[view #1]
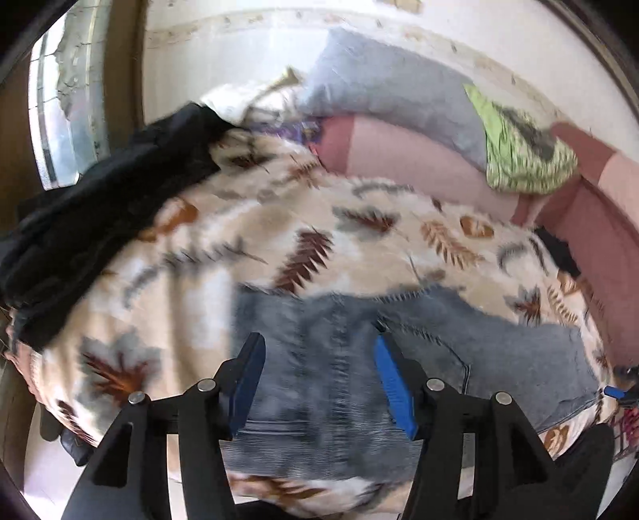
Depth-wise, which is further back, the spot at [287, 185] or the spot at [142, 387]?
The spot at [287, 185]
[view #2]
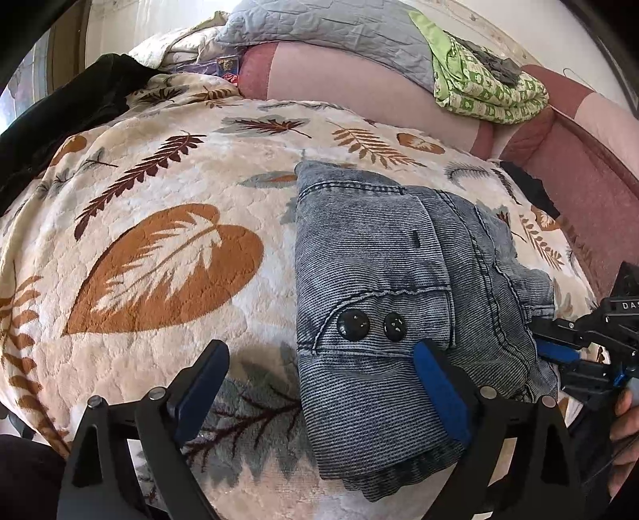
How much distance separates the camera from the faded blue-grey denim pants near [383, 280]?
About 122mm
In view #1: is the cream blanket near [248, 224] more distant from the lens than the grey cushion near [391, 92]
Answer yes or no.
No
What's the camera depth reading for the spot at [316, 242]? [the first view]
About 389mm
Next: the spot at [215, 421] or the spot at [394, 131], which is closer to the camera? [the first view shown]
The spot at [215, 421]
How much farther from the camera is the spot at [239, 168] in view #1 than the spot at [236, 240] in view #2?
367mm
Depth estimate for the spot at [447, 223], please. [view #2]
About 151mm
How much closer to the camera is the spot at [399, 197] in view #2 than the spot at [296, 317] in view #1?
75mm
